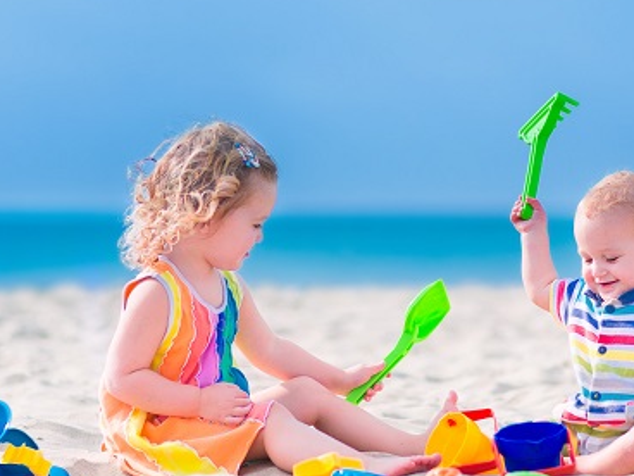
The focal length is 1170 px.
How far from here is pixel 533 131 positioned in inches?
145

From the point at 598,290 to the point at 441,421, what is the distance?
605 mm

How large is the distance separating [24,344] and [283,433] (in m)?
4.64

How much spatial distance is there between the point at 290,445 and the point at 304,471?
0.66 feet

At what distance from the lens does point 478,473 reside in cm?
331

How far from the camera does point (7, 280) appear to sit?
786 inches

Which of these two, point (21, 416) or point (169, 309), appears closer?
point (169, 309)

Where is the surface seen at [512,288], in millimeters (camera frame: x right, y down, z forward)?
(2541, 661, 15115)

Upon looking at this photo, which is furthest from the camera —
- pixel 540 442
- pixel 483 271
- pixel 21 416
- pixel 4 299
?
pixel 483 271

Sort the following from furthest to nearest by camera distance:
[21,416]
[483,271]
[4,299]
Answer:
1. [483,271]
2. [4,299]
3. [21,416]

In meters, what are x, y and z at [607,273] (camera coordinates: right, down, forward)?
(0.84, 0.10, 3.35)

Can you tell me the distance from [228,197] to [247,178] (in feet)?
0.27

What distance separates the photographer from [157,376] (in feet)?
10.9

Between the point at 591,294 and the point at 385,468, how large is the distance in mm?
829

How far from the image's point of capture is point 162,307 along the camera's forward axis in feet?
11.1

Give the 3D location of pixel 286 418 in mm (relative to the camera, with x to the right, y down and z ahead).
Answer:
(-87, 523, 3409)

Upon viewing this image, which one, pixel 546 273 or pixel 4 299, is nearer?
pixel 546 273

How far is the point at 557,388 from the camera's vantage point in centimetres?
515

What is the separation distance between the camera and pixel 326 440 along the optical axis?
3375mm

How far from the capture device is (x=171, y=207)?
349cm

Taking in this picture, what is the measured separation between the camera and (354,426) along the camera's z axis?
3645mm

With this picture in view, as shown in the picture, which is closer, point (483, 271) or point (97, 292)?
point (97, 292)

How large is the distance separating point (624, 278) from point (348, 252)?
26136mm
